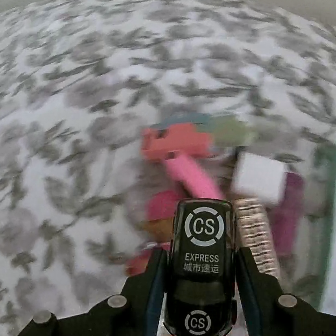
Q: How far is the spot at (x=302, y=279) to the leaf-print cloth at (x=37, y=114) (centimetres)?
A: about 35.8 centimetres
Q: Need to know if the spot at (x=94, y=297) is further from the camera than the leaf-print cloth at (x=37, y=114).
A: no
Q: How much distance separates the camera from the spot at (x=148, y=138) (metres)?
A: about 0.236 metres
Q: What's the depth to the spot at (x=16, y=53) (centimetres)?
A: about 38.1 centimetres
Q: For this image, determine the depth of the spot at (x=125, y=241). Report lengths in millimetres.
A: about 218 millimetres
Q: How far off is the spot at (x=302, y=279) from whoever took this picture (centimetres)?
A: about 18.4 centimetres
